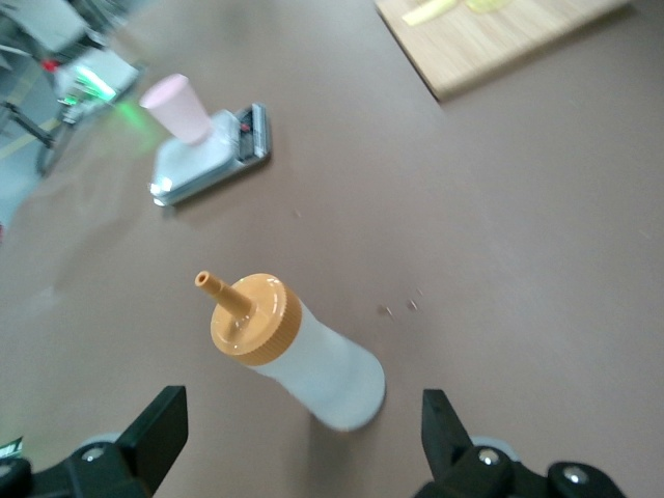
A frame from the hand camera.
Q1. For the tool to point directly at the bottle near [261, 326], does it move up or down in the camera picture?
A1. Up

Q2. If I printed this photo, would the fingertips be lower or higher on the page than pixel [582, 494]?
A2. Higher

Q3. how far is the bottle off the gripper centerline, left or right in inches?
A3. Left 1.1 in

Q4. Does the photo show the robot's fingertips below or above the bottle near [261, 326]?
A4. Below

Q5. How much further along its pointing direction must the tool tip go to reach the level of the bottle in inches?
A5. About 2.3 in

